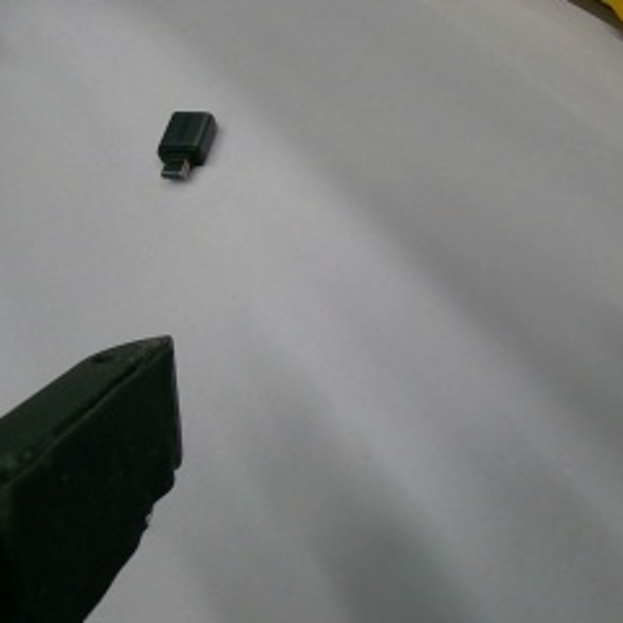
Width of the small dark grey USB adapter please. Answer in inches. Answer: 0.6
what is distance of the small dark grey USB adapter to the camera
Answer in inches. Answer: 7.4
